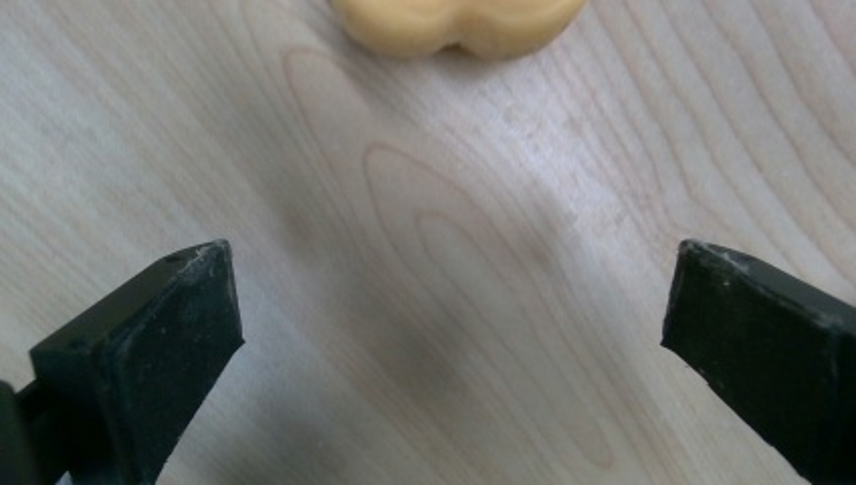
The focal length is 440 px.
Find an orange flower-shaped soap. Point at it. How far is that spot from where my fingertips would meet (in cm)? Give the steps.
Where the fingertips would meet: at (461, 267), depth ≈ 11.2 cm
Orange flower-shaped soap: at (501, 29), depth ≈ 8.8 cm
Ahead = object depth - fingertip depth = 8.8 - 11.2 = -2.4 cm
Right of the fingertips ≈ 0.6 cm
Down from the fingertips ≈ -4.9 cm
Total distance = sqrt(ahead^2 + right^2 + down^2) = sqrt((-2.4)^2 + 0.6^2 + (-4.9)^2) = 5.5 cm
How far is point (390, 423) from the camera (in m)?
0.131
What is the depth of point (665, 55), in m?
0.113
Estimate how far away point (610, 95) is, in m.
0.114
